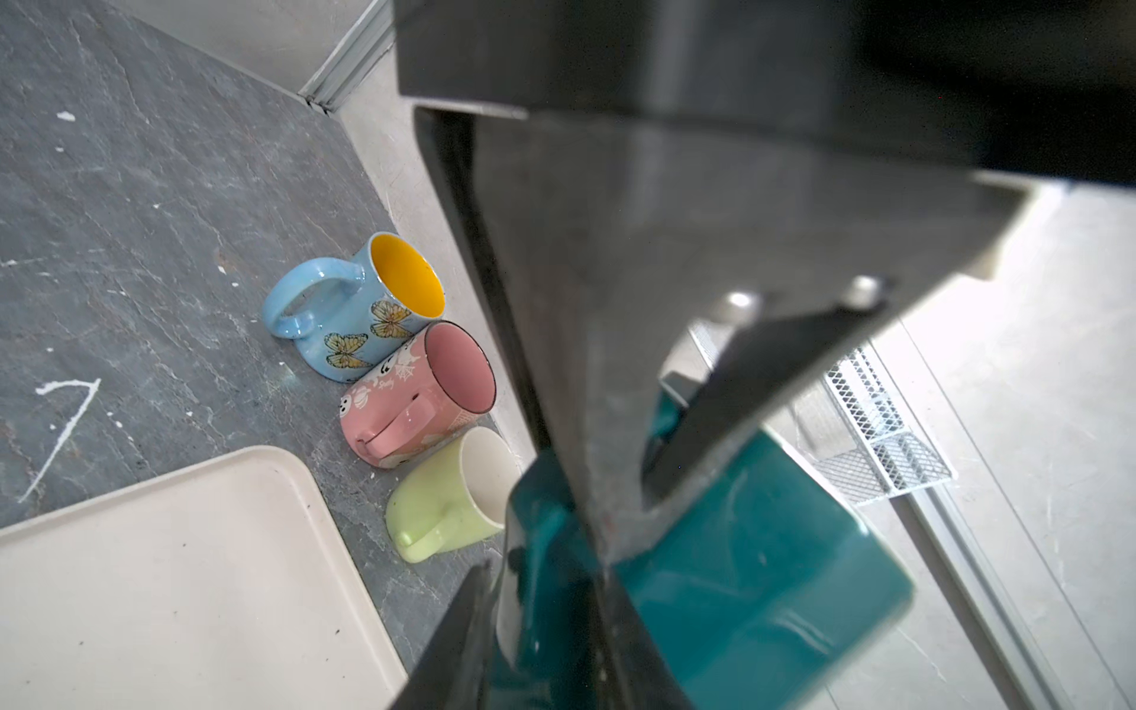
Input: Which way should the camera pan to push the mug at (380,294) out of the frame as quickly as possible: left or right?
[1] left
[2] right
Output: 2
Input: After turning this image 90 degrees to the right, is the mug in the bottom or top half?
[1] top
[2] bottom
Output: 1
